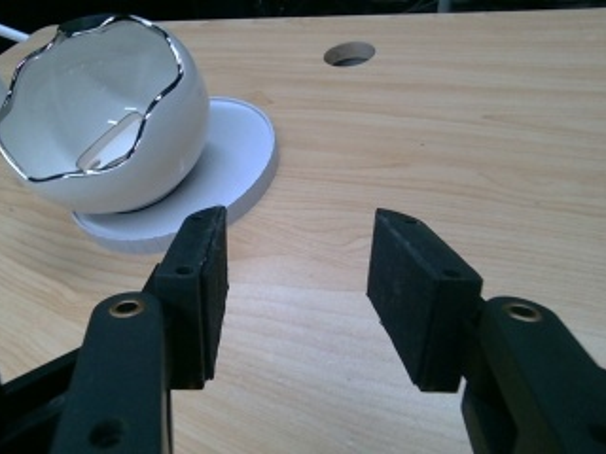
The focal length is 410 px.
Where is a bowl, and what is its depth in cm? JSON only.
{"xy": [101, 120], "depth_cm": 32.0}
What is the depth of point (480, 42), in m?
0.367
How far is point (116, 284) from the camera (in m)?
0.266
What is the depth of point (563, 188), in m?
0.244
